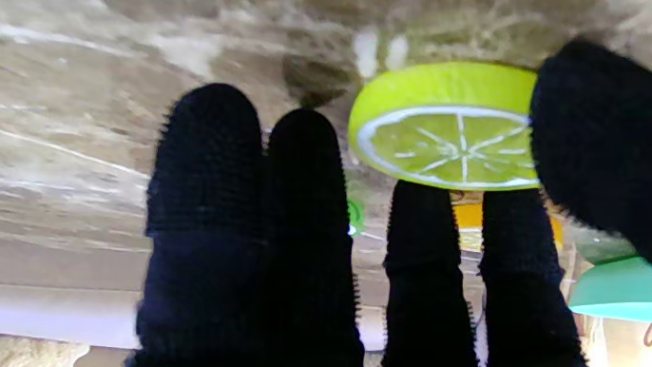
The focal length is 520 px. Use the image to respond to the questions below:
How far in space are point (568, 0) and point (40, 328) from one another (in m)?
0.547

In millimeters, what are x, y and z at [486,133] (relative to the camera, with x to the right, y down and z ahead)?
(34, -10, 105)

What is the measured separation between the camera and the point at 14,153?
19.1 cm

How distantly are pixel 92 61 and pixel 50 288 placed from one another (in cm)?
45.3

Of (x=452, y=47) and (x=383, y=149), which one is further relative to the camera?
(x=383, y=149)

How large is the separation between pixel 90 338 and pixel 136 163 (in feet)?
1.267

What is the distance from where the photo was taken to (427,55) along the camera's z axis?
9.0 cm

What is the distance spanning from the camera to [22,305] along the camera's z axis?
0.505 m

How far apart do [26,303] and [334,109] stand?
19.06 inches

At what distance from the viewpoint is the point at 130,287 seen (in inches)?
19.78

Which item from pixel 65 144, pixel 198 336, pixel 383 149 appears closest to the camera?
pixel 198 336

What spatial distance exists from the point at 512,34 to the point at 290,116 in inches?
2.18

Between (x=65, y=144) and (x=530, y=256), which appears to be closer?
(x=530, y=256)

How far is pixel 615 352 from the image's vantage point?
0.552 m

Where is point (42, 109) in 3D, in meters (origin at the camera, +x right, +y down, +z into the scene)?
(-0.072, -0.019, 0.147)

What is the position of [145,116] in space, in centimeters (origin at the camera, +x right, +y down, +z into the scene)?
(-4.4, -1.7, 14.0)

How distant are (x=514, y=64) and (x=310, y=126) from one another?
4.7 centimetres

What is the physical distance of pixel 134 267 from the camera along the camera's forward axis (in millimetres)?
507

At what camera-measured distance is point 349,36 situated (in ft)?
0.291

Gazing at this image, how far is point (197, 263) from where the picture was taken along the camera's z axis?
0.084 meters

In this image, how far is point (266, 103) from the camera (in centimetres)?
12.1

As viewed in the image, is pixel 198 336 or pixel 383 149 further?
pixel 383 149

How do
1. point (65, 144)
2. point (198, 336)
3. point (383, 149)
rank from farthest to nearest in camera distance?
point (65, 144), point (383, 149), point (198, 336)
